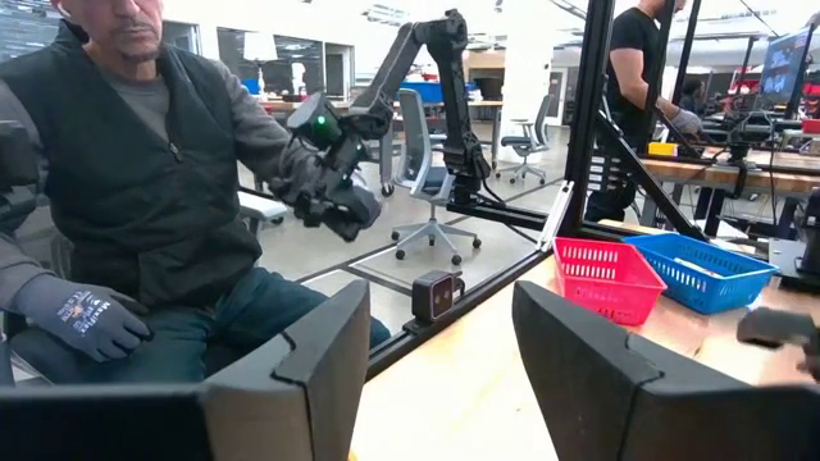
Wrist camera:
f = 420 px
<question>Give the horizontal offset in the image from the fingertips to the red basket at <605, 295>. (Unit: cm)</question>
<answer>right: 22.2 cm</answer>
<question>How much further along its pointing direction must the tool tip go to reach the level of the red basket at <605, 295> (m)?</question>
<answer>about 0.334 m</answer>
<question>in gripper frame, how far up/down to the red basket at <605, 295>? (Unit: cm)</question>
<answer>down: 19.0 cm</answer>
